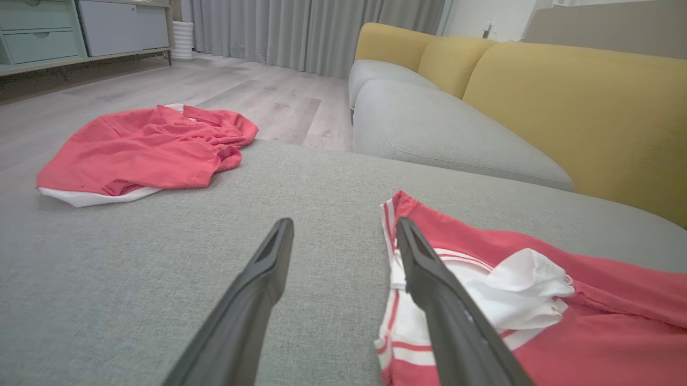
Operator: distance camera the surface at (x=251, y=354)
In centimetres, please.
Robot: 6.3 cm.
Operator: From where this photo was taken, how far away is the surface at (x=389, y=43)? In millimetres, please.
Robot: 2482 mm.
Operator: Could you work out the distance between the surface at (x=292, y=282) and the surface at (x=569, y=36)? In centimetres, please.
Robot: 174.9 cm.
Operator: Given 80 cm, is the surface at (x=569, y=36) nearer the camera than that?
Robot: No.
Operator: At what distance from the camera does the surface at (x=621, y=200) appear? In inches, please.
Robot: 25.0 in.
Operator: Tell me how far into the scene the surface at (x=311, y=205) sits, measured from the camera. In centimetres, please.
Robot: 29.3 cm.
